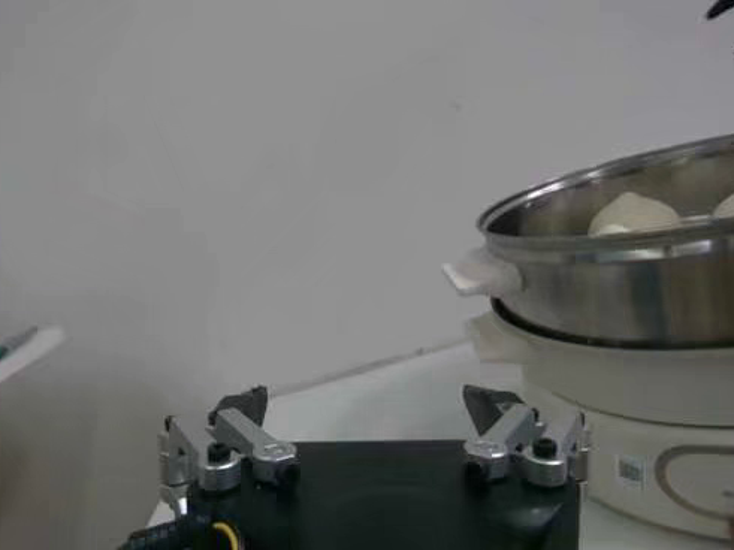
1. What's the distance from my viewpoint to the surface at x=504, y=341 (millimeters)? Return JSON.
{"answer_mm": 394}
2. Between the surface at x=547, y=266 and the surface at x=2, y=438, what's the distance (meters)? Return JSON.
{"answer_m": 0.86}
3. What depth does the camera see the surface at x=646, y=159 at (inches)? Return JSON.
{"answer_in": 20}
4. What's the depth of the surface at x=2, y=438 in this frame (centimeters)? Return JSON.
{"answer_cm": 74}
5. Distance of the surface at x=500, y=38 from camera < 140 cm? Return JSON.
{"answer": true}
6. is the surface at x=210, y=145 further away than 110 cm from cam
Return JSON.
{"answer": false}
